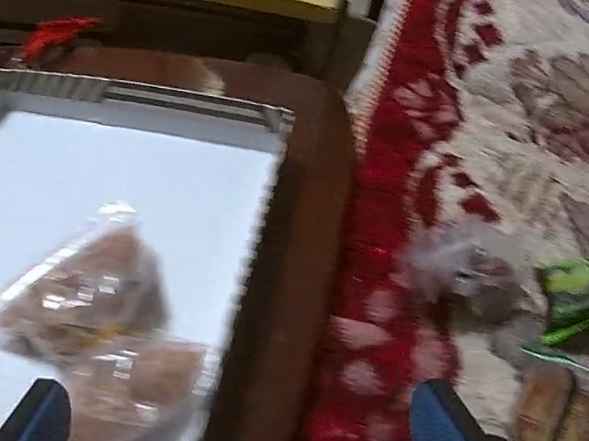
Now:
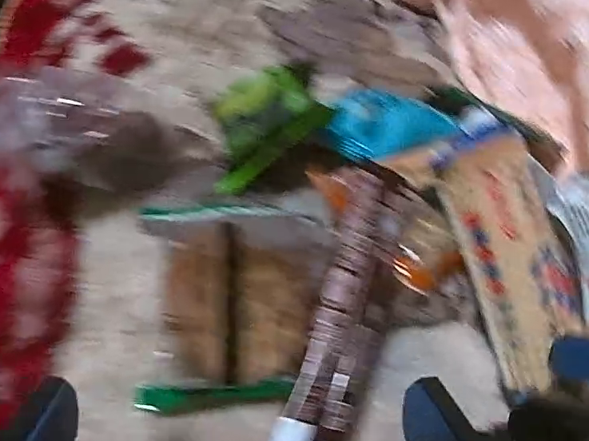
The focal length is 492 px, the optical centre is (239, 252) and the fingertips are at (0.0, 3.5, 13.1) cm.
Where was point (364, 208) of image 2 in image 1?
out of view
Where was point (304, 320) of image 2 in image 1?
out of view
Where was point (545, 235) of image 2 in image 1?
out of view
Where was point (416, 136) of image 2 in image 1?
out of view
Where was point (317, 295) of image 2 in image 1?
out of view
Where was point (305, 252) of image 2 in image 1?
out of view
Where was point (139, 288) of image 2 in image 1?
[494, 392]
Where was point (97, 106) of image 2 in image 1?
[504, 261]
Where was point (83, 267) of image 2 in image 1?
[459, 365]
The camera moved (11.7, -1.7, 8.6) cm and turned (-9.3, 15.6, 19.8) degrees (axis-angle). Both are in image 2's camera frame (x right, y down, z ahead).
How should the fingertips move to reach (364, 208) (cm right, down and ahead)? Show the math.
Match in image 1: out of view, so can't triangulate
Depth by eye: about 17.4 cm
Right of the camera: about 4.6 cm
Down from the camera: about -1.6 cm
Offset = (right, down, depth) - fingertips = (4.6, -1.6, 17.4) - (0.0, 3.5, 13.1) = (4.6, -5.1, 4.3) cm
Would closing now pinch that exact spot? no
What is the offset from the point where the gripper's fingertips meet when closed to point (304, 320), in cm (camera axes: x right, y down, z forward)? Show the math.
Match in image 1: out of view, so can't triangulate
Depth by eye: about 16.3 cm
Right of the camera = (x - centre x) * depth / focal length = (304 - 239) * 16.3 / 492 = 2.2 cm
Down from the camera = (y - centre y) * depth / focal length = (320 - 252) * 16.3 / 492 = 2.3 cm
Offset = (right, down, depth) - fingertips = (2.2, 2.3, 16.3) - (0.0, 3.5, 13.1) = (2.2, -1.2, 3.2) cm
Would closing now pinch that exact spot? no
